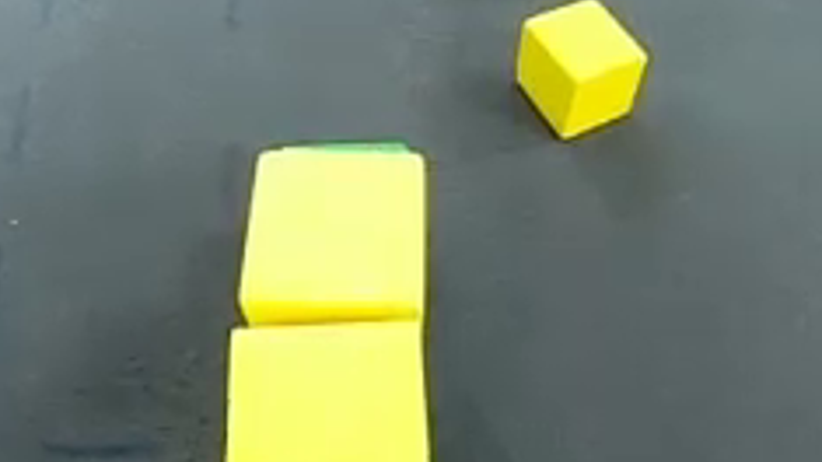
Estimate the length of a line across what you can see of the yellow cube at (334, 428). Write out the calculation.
Actual size ≈ 3.0 cm
Opposite edges: (229, 433), (425, 424)
Size in pixels = √((425 - 229)² + (433 - 424)²) = 196 px
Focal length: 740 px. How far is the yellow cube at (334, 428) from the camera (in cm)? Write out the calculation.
Depth = focal length · actual size / size in pixels = 740 · 3.0 / 196 = 11.3 cm
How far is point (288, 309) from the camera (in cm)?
11.9
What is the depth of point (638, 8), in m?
0.272
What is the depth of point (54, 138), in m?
0.255
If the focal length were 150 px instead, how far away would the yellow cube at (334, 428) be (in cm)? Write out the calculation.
Depth = focal length · actual size / size in pixels = 150 · 3.0 / 196 = 2.3 cm
